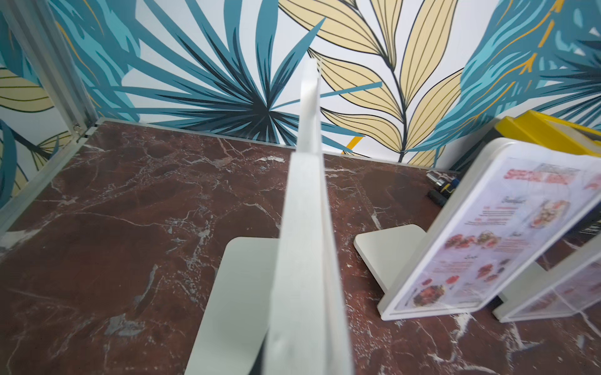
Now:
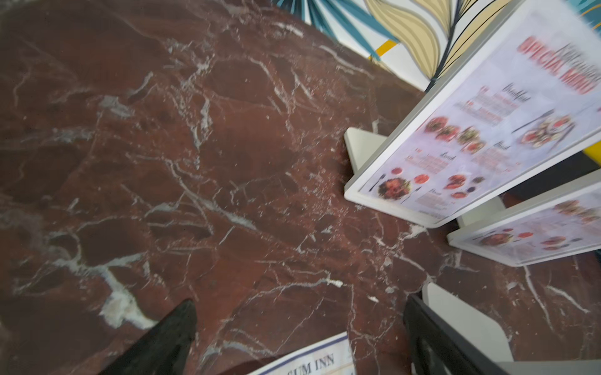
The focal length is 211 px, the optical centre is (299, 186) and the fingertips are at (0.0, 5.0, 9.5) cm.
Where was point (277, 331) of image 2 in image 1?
out of view
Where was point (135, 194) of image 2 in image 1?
out of view
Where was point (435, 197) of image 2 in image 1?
[470, 287]
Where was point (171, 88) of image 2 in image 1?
[178, 274]
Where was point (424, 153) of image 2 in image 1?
[449, 262]
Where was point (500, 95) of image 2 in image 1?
[501, 206]
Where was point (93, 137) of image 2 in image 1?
out of view
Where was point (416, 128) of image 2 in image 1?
[437, 249]
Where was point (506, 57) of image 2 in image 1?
[498, 184]
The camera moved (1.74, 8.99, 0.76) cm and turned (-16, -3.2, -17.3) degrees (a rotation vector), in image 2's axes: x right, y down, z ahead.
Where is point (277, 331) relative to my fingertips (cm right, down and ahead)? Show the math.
Same point in image 1: out of view, so can't triangulate
Depth ≈ 20.4 cm
Right of the camera ≈ -2.2 cm
Down from the camera ≈ 13.2 cm
Offset = (right, down, depth) - fingertips = (-2.2, 13.2, 20.4) - (0.0, 5.0, 9.5) = (-2.2, 8.2, 10.9) cm
Between the fingers? no
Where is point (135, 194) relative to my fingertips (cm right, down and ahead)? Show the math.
Same point in image 1: out of view, so can't triangulate
Depth ≈ 19.9 cm
Right of the camera = (x - centre x) * depth / focal length = (135 - 299) * 19.9 / 211 = -15.5 cm
Down from the camera = (y - centre y) * depth / focal length = (194 - 186) * 19.9 / 211 = 0.8 cm
Offset = (right, down, depth) - fingertips = (-15.5, 0.8, 19.9) - (0.0, 5.0, 9.5) = (-15.5, -4.2, 10.4) cm
Between the fingers? no
